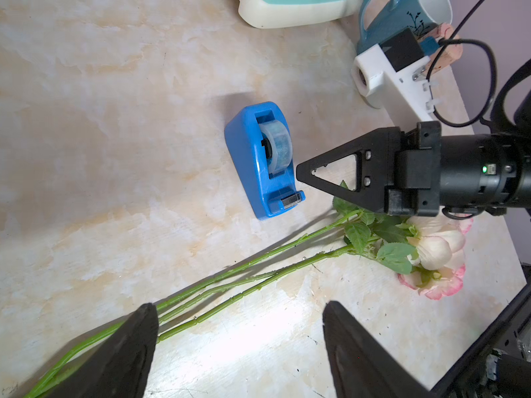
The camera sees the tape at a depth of 22.2 centimetres.
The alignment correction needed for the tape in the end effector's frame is 3.6 centimetres right and 3.8 centimetres up.
